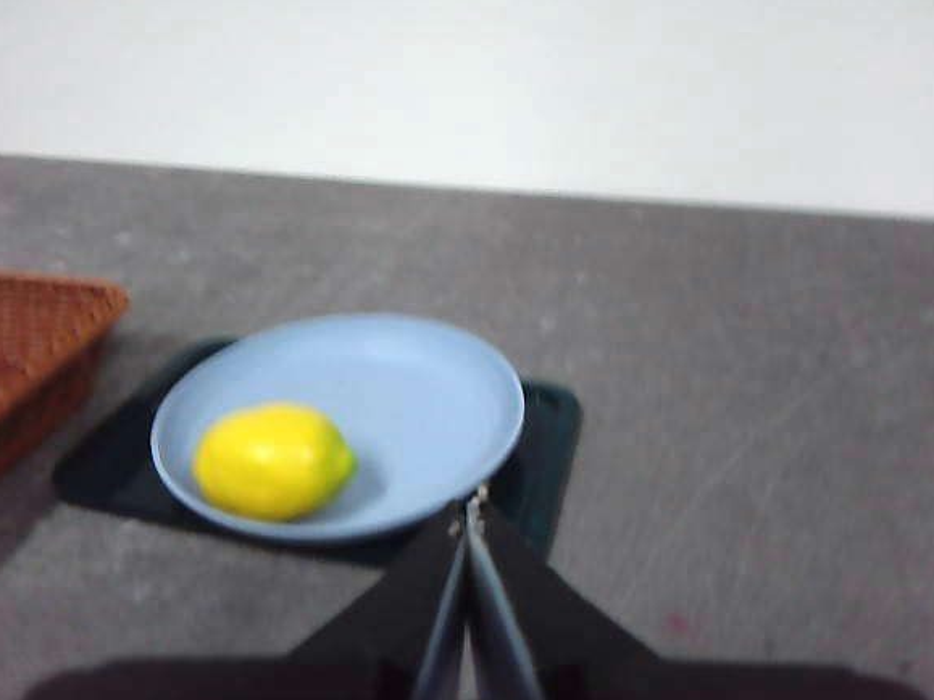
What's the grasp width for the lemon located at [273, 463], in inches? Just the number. 2.9
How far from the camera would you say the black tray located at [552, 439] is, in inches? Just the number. 16.3
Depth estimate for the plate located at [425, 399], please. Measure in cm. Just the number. 43.7
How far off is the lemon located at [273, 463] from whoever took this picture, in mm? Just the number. 331
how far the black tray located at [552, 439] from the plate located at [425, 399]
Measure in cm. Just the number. 8.1
